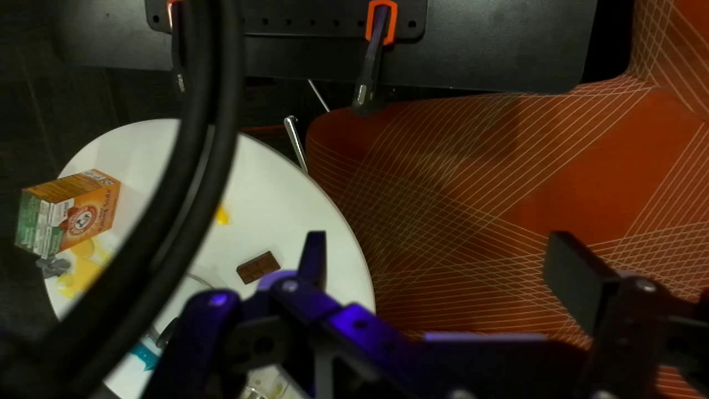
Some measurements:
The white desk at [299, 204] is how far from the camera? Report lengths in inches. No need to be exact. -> 24 inches
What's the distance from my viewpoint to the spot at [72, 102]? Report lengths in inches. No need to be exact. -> 57 inches
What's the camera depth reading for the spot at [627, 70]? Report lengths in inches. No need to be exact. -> 30 inches
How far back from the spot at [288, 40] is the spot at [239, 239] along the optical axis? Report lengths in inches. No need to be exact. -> 4 inches
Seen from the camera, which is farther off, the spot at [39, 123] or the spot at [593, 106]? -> the spot at [39, 123]
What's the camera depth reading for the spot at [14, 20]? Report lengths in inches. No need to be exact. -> 55 inches
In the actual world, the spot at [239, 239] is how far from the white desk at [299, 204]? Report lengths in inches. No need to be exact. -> 5 inches
